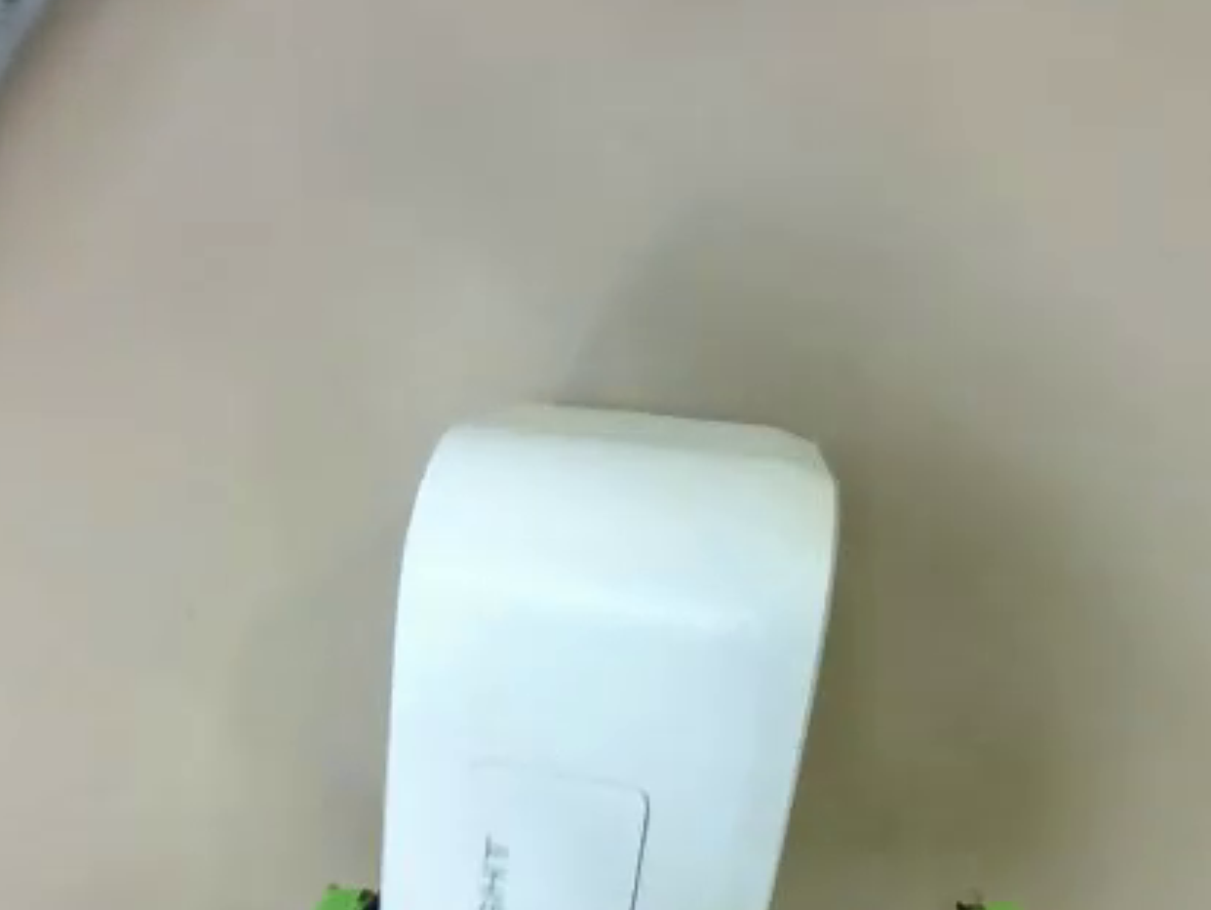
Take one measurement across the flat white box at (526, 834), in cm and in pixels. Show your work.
Real size ≈ 4.8 cm
Endpoints: (385, 819), (777, 861)
Apparent size = √((777 − 385)² + (861 − 819)²) = 394 px
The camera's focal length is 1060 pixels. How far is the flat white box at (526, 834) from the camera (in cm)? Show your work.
Depth = focal length × real size ÷ apparent size = 1060 × 4.8 ÷ 394 = 12.9 cm
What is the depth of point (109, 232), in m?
0.178
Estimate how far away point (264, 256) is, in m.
0.177
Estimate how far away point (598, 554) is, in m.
0.116
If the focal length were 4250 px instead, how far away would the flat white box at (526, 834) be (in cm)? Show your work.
Depth = focal length × real size ÷ apparent size = 4250 × 4.8 ÷ 394 = 51.8 cm
